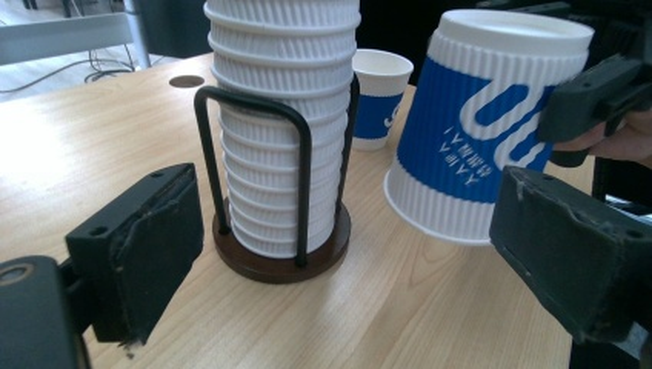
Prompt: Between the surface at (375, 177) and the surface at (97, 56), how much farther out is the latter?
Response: By about 1.644 m.

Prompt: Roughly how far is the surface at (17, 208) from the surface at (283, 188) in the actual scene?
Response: Straight line: 0.231 m.

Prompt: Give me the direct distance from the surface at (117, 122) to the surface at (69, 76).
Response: Estimated: 1.909 m.

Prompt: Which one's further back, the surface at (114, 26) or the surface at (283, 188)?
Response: Looks like the surface at (114, 26).

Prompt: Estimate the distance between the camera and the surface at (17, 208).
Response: Looks like 0.263 m.

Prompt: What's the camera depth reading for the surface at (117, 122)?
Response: It's roughly 0.378 m from the lens.

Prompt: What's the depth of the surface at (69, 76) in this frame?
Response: The camera is 1.804 m from the surface at (69, 76).

